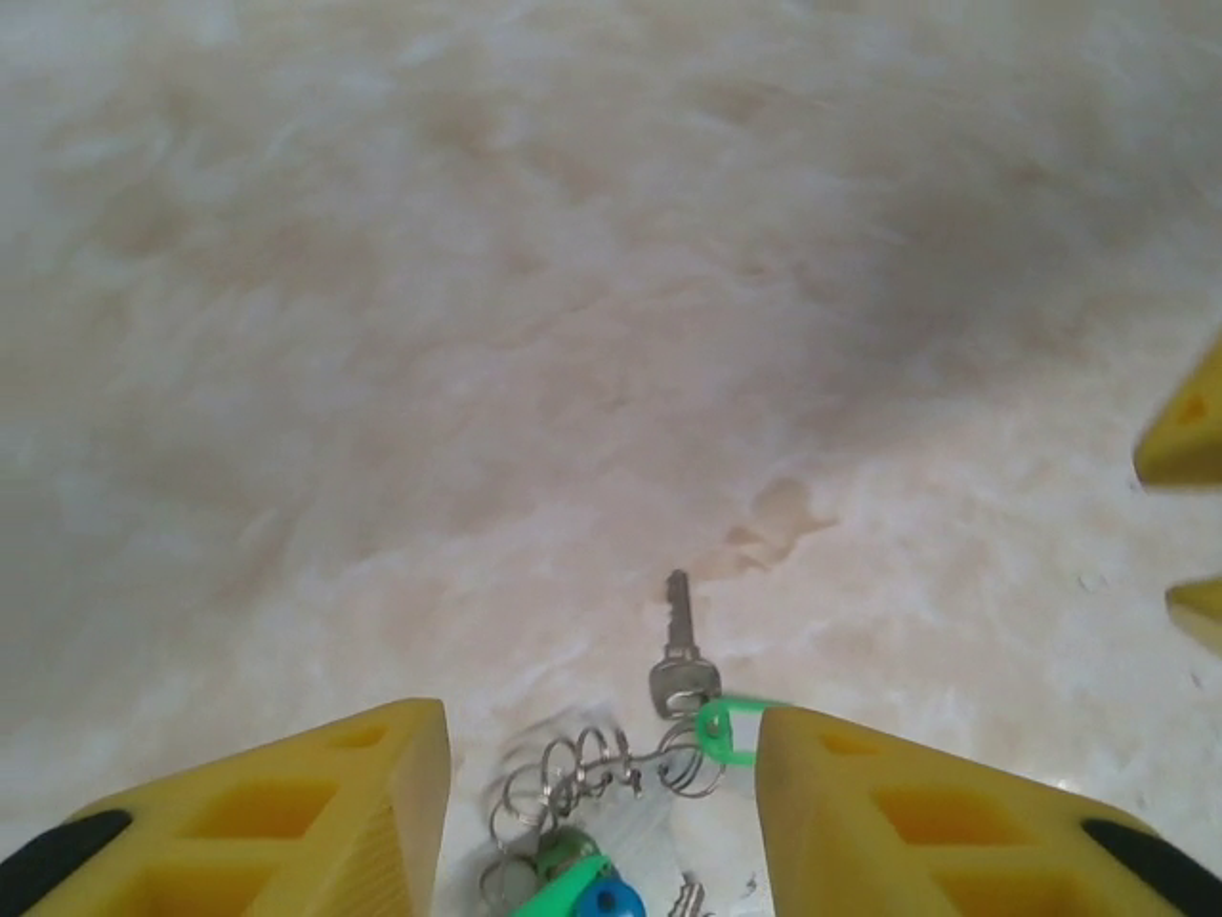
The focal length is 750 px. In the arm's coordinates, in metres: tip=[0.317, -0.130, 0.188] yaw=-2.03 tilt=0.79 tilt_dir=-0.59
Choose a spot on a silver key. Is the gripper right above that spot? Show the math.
Silver key: pixel (684, 679)
Spot straight below the gripper: (536, 726)
Gap right in the picture ≈ 0.052 m
Gap up in the picture ≈ 0.017 m
Picture right, in the arm's axes = (cos(yaw), sin(yaw)) = (cos(-2.03), sin(-2.03)) = (-0.443, -0.896)
Picture up, in the arm's axes = (-sin(yaw), cos(yaw)) = (0.896, -0.443)
Move = gap right * picture right + gap up * picture up = 0.052 * (-0.443, -0.896) + 0.017 * (0.896, -0.443) = (-0.008, -0.054) m
Target = tip + move = (0.317, -0.130) + (-0.008, -0.054) = (0.309, -0.184) m
Distance to move = sqrt((-0.008)^2 + (-0.054)^2) = 0.055 m
Lined up (within 0.02 m)? 0.055 >= 0.02, so no
